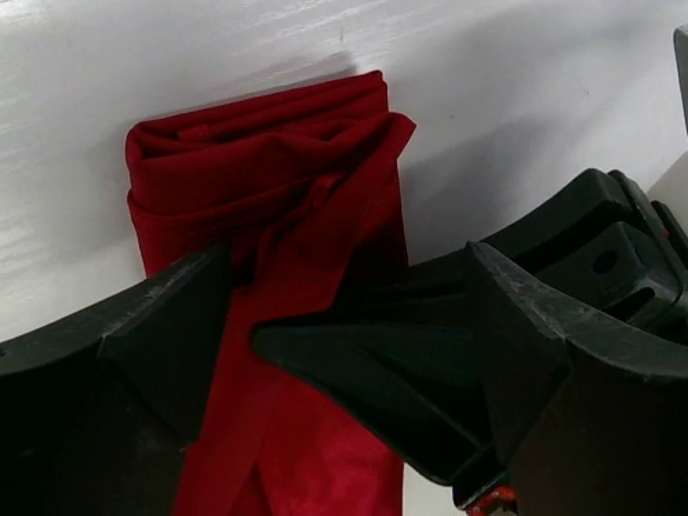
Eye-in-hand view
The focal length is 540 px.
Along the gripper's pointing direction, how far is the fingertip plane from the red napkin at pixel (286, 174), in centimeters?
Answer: About 2.0 cm.
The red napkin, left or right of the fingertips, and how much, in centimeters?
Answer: Left 1.8 cm.
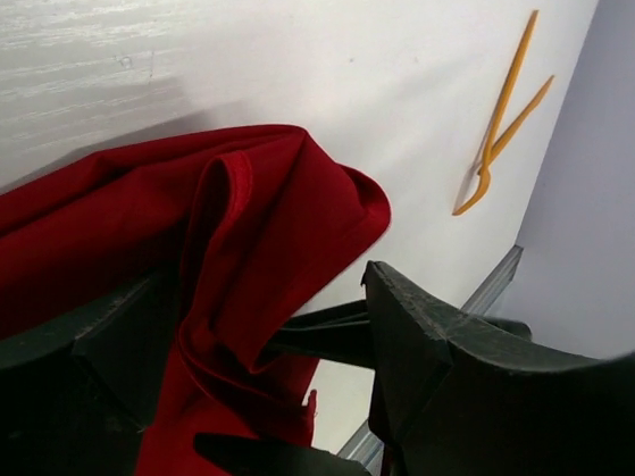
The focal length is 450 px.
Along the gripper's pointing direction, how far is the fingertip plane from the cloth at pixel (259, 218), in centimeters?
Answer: About 1.5 cm.
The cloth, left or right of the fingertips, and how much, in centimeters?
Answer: Left 0.4 cm.
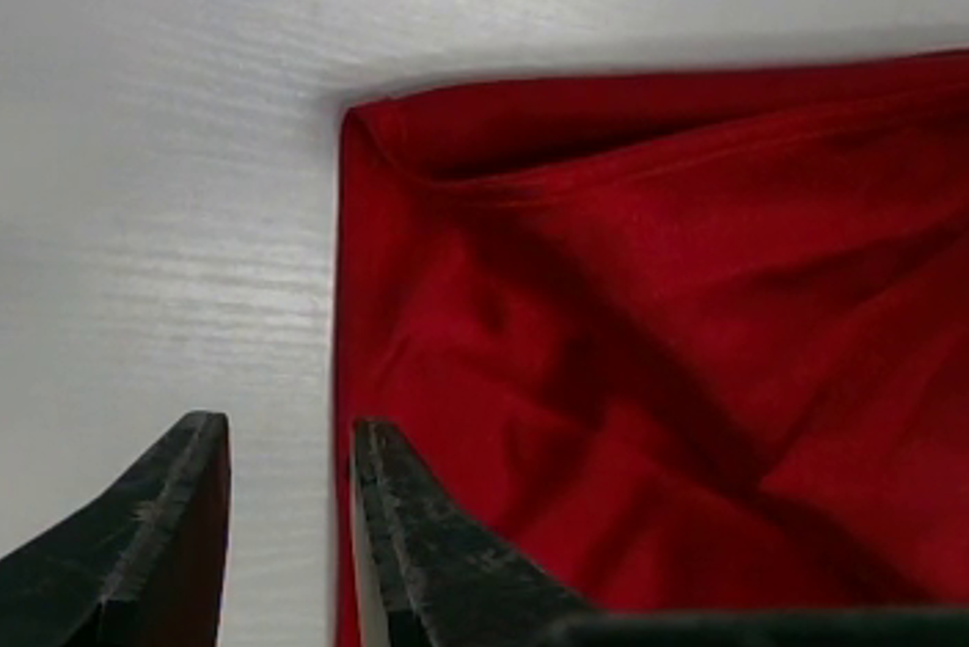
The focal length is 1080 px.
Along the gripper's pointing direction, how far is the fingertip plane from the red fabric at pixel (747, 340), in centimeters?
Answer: About 9.2 cm.
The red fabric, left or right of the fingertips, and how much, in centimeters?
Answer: Right 11.6 cm.
